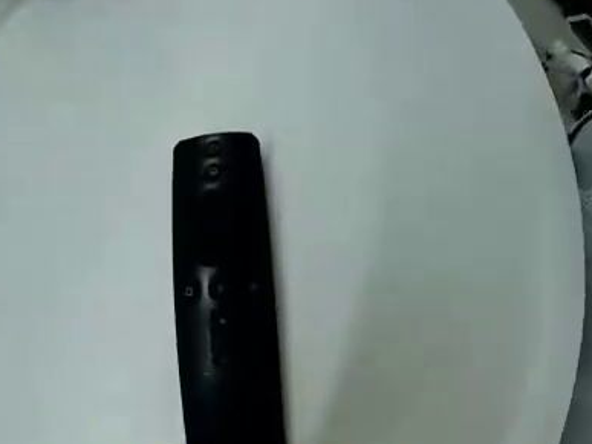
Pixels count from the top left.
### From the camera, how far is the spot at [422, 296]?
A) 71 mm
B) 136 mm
B

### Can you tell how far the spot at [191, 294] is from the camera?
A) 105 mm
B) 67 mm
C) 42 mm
A

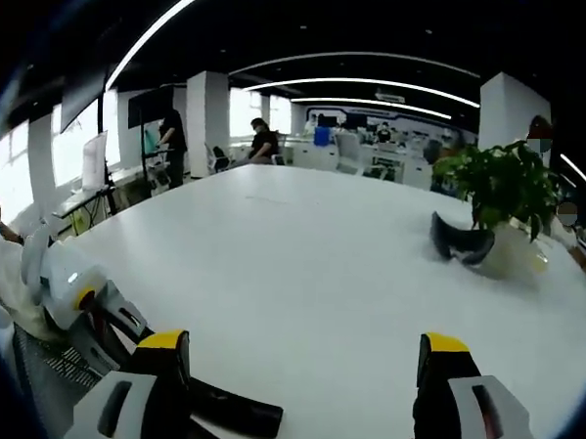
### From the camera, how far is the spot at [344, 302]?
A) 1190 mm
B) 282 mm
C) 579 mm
B

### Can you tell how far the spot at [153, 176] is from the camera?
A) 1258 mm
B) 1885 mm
B

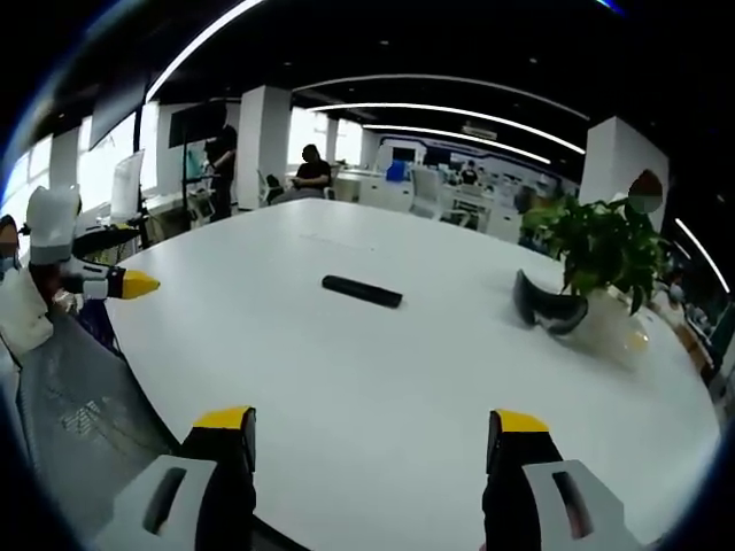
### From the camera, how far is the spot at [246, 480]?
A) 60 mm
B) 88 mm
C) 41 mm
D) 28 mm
A

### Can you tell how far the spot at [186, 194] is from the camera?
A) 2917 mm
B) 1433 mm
B

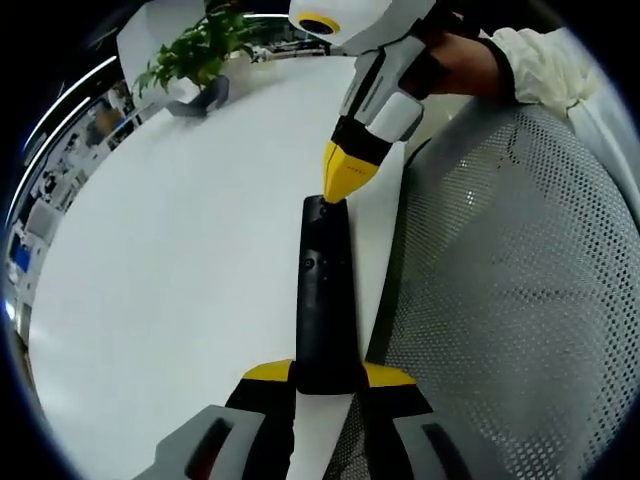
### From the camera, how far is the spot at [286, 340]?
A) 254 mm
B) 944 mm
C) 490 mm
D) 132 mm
D

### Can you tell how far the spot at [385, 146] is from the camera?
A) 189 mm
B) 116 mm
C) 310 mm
B

